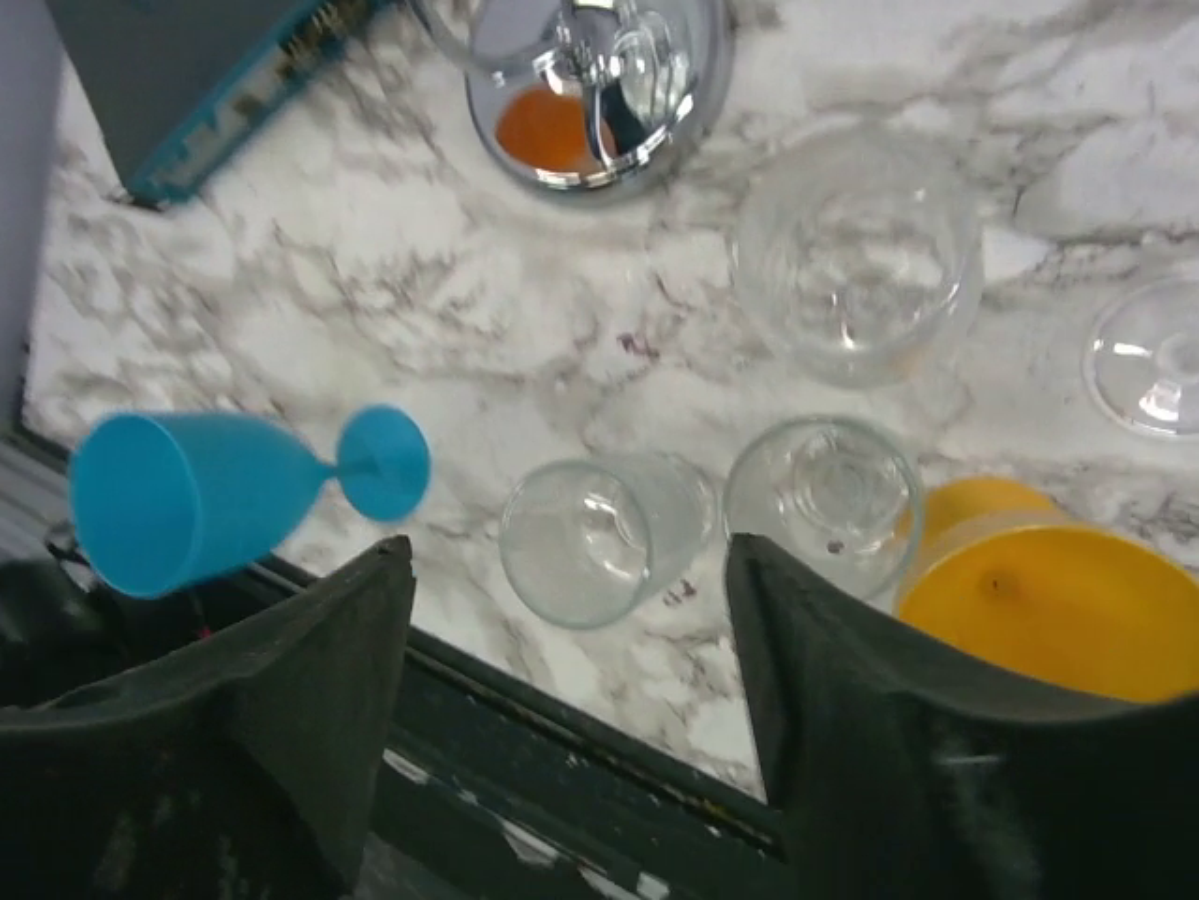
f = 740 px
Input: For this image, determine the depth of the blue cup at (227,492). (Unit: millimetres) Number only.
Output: 316
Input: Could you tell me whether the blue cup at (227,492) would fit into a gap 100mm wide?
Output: Yep
